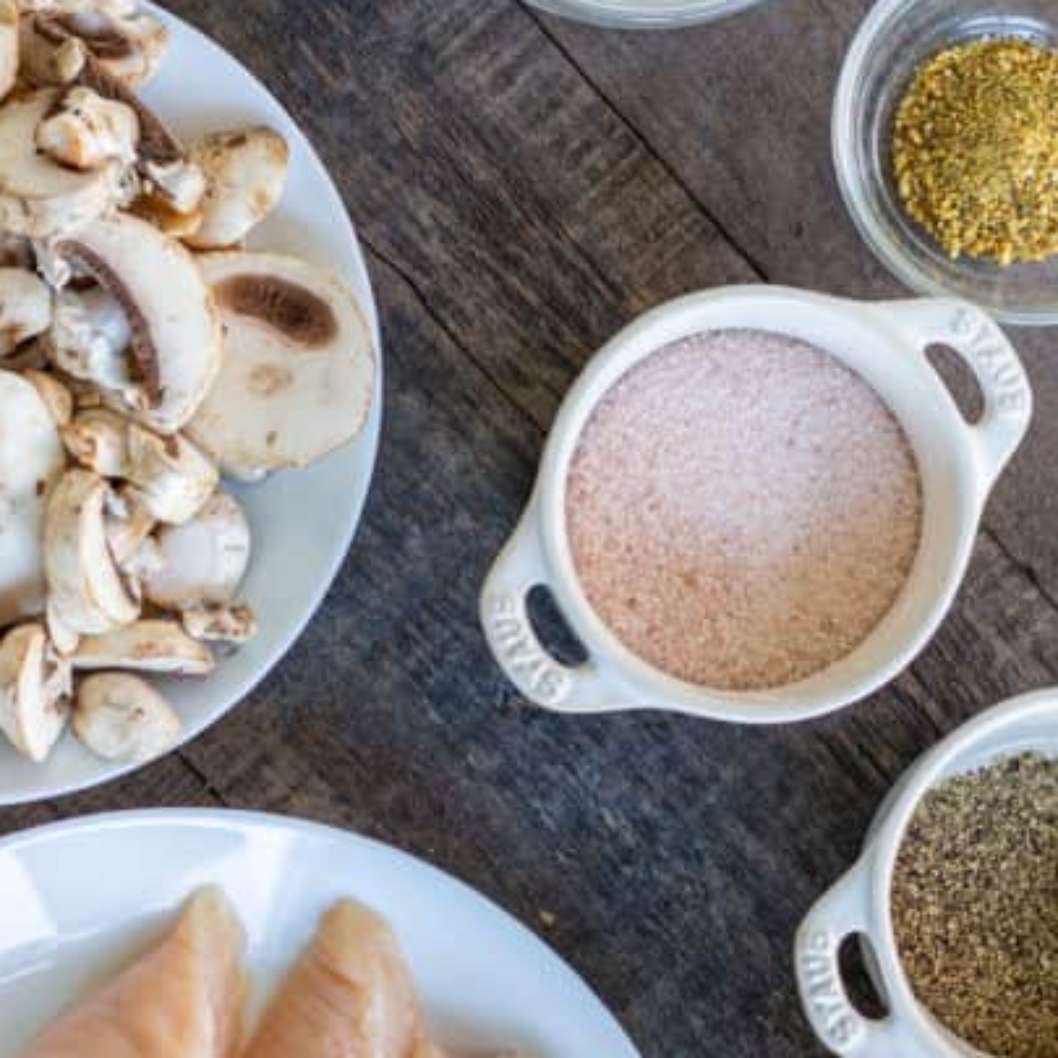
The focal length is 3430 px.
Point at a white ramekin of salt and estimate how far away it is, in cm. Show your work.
Location: (758, 502)
Endpoints: (500, 662), (1009, 346)
Apparent size = sqrt((1009 - 500)^2 + (662 - 346)^2) = 599 px
Real size ≈ 14.3 cm
Depth = focal length * real size / apparent size = 3430 * 14.3 / 599 = 81.9 cm
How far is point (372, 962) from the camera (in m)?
0.817
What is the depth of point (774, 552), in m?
0.824
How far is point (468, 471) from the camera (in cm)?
84.8
